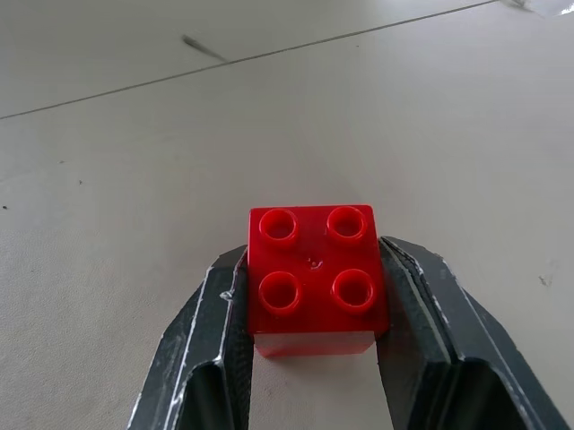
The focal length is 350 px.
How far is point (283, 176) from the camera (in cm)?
13.5
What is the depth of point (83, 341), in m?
0.103
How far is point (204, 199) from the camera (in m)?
0.129
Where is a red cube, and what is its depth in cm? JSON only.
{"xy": [314, 274], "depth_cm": 7.9}
